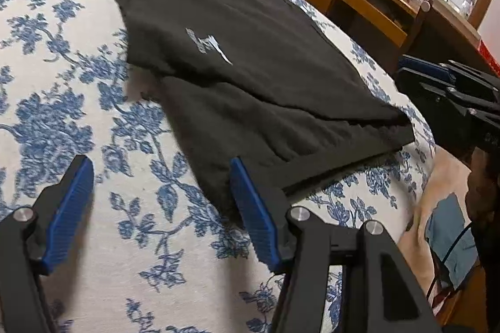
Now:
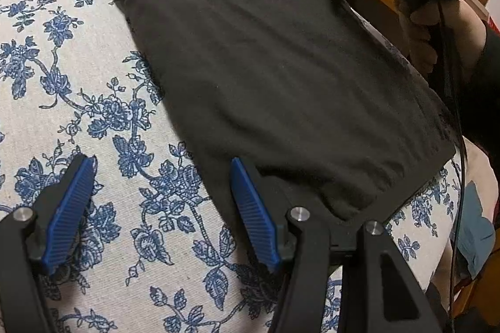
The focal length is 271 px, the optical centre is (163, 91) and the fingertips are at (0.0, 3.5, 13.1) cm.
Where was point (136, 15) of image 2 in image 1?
[127, 2]
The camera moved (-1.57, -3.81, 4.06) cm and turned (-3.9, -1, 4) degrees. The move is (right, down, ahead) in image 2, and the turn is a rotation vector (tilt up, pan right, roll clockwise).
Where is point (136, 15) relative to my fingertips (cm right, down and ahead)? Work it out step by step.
In image 1: (127, 2)
Lens distortion: small
Without the rotation = (127, 2) rotated by (3.9, 1, -4) degrees = (124, -16)
Parallax in y = -16 - 15 = -31 px
Pixels from centre = -16 - 91 = -107 px
Depth = (focal length * move down - pixels from centre * move ahead) / parallax = (271 * (-3.81) - (-107) * 4.06) / (-31) = (-1032.51 - (-434.42)) / (-31) = -598.09 / (-31) = 19.3 cm
Right of the camera ≈ -1.9 cm
Down from the camera ≈ -5.6 cm
From the fingertips = (right, down, depth) - fingertips = (-1.9, -5.6, 19.3) - (0.0, 3.5, 13.1) = (-1.9, -9.1, 6.2) cm
Between the fingers? no
